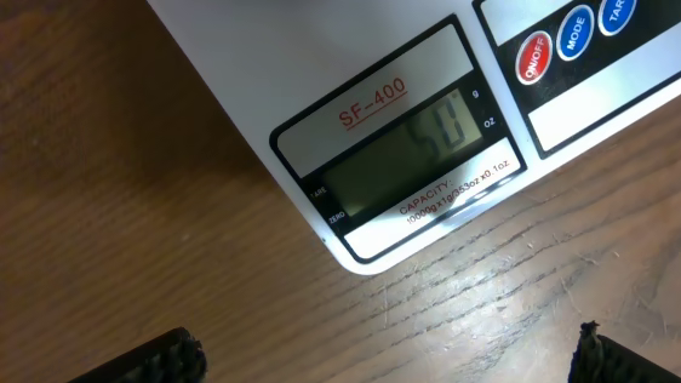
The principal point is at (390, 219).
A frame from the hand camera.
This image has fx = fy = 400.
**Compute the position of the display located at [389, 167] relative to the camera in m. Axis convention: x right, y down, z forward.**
(0.000, -0.017, 0.131)

